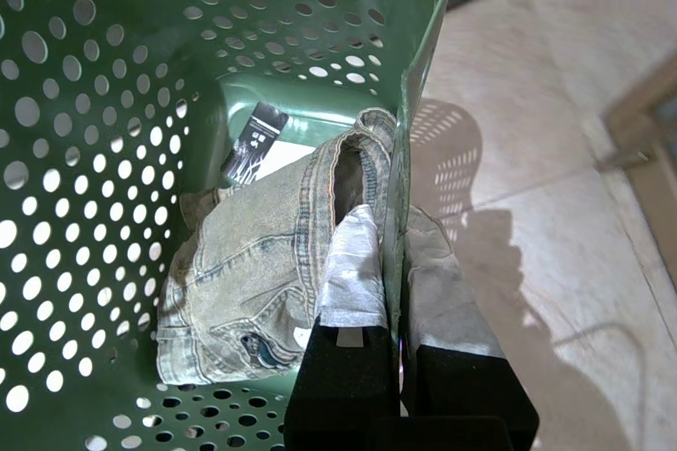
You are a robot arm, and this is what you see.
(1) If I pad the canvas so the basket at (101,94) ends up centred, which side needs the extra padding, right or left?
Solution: Left
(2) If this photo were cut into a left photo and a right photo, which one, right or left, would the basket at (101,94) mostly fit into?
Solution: Left
